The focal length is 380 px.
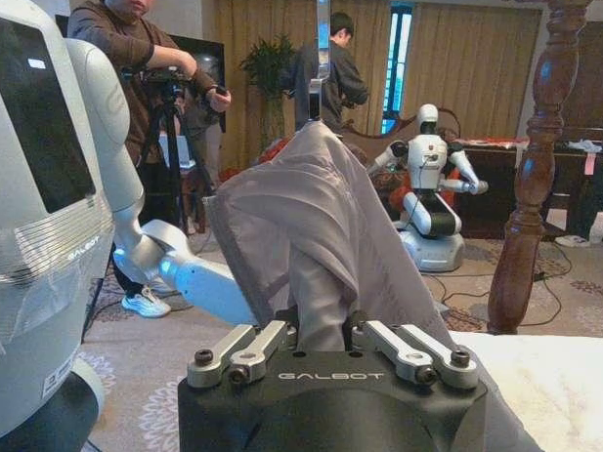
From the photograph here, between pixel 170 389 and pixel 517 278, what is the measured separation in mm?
1283

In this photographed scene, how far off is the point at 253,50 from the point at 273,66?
292 millimetres

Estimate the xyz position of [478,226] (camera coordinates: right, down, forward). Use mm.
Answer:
(1564, 1, 3380)

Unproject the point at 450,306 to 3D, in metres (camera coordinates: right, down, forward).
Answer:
(0.870, 0.470, 2.233)

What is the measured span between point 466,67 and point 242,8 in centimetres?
282.7

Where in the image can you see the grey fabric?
(315,246)

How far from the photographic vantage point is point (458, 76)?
484.7 cm

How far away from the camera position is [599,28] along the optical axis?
4008 mm

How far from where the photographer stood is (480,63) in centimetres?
478.6

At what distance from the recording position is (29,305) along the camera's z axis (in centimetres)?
28.6

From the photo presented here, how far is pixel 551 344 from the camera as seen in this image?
83.7 cm

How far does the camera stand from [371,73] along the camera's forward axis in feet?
15.916

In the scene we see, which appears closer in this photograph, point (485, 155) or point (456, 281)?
point (456, 281)

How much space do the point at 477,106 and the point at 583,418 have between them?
5.022 metres

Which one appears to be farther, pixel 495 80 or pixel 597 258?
pixel 495 80

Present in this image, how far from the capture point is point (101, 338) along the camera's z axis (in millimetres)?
1758

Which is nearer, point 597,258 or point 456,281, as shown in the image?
point 456,281

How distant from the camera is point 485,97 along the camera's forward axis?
490.3cm
